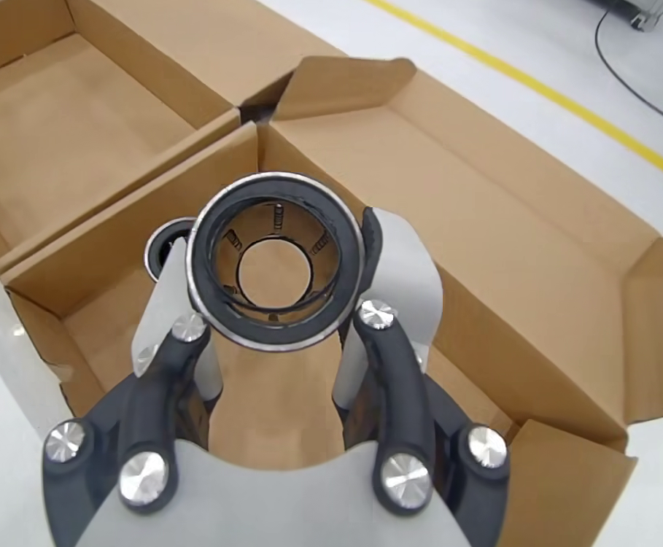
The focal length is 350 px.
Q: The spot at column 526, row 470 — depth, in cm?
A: 23.1 centimetres.
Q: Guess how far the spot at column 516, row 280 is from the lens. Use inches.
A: 10.6 inches, roughly.
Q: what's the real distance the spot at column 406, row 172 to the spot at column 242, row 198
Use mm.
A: approx 237 millimetres
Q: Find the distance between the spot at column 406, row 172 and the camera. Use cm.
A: The spot at column 406, row 172 sits about 31.2 centimetres away.
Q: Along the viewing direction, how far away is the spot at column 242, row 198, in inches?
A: Around 4.1 inches.
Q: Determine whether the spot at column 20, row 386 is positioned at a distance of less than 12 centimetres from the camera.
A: no
